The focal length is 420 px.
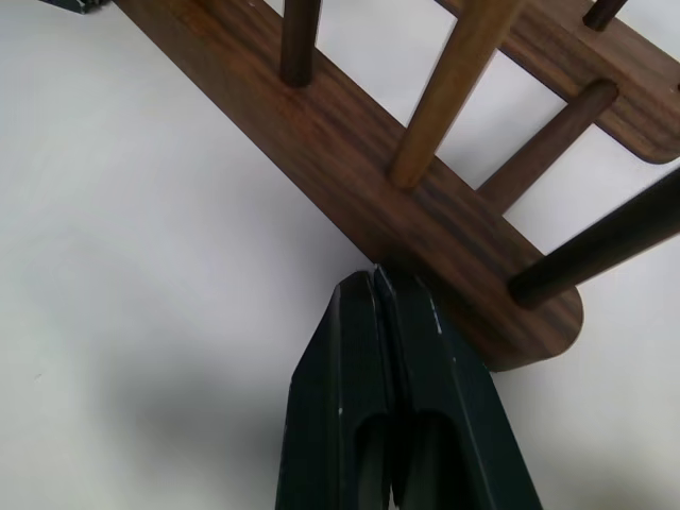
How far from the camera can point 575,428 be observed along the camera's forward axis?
0.338 ft

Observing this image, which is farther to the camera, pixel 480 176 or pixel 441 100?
pixel 480 176

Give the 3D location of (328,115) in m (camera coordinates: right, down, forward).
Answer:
(-0.001, -0.034, 0.101)

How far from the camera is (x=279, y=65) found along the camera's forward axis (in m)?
0.101

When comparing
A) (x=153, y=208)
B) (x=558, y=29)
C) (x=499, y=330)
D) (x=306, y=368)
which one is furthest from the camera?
(x=558, y=29)

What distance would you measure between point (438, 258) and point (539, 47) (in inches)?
4.64

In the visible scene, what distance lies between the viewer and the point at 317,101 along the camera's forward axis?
0.337 feet

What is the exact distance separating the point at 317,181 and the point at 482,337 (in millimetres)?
54

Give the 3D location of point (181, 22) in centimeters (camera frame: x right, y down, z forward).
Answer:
(-4.1, -6.3, 11.2)

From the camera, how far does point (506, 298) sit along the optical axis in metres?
0.089

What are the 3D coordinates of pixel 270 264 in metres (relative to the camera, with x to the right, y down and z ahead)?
(-0.017, 0.002, 0.109)

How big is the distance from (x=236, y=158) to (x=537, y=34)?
0.123m

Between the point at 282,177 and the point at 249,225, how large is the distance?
18 mm

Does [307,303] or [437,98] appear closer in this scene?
[437,98]

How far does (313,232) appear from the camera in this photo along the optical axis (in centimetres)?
11.4

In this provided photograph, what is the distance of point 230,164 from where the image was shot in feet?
0.393

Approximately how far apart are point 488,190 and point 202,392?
95 millimetres

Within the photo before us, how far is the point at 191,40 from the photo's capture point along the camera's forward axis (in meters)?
0.113

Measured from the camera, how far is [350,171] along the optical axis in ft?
0.316

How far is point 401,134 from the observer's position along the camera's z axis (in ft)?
0.332

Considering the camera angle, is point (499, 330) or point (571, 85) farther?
point (571, 85)

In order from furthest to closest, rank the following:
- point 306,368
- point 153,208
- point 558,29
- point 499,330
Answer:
point 558,29
point 153,208
point 499,330
point 306,368

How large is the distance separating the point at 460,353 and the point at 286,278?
5.4 cm
